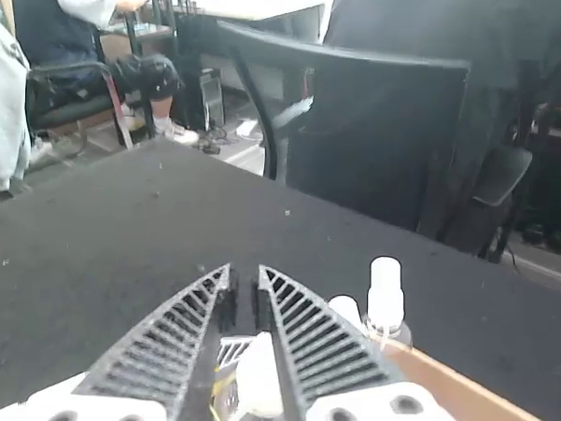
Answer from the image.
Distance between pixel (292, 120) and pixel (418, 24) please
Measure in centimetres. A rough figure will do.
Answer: 25 centimetres.
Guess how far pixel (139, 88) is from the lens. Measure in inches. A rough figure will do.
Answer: 69 inches.
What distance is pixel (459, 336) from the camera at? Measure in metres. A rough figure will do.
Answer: 0.38 metres.
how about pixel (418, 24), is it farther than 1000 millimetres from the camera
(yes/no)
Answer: No.
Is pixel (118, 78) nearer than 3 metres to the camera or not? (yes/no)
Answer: Yes.
